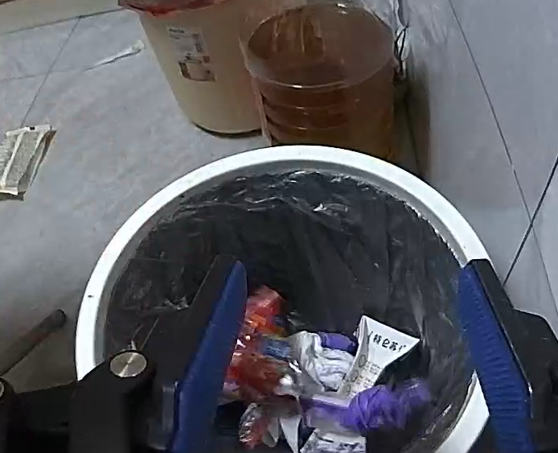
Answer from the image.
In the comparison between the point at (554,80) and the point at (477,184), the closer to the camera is the point at (554,80).
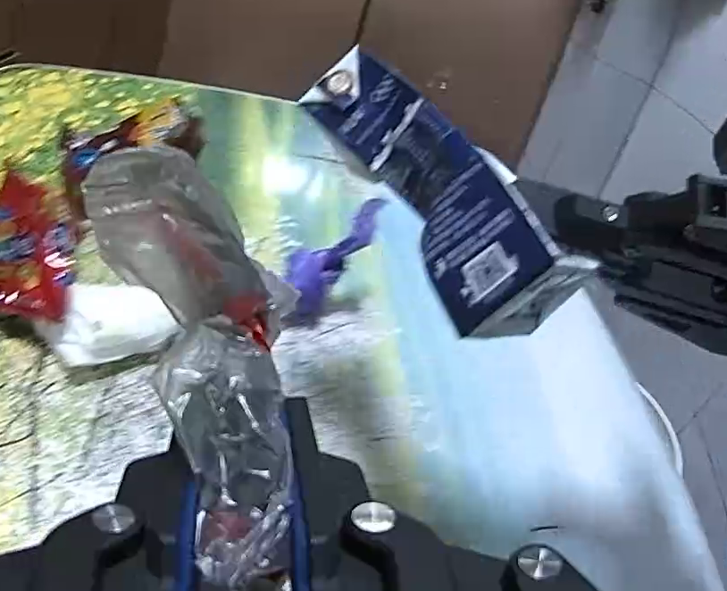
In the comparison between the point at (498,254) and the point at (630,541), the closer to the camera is the point at (498,254).
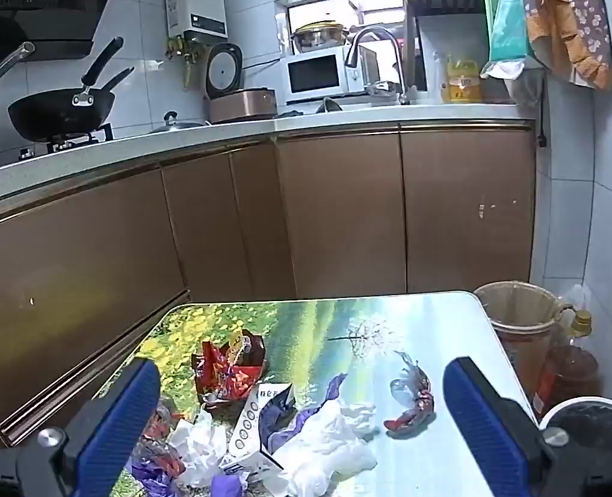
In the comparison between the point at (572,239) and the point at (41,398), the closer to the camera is the point at (41,398).
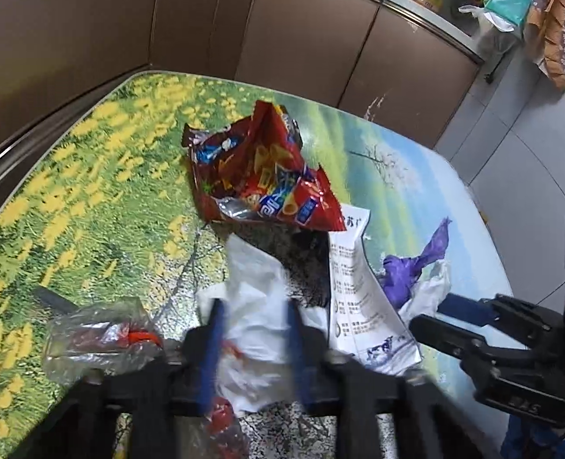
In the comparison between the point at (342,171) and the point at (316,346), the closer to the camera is the point at (316,346).
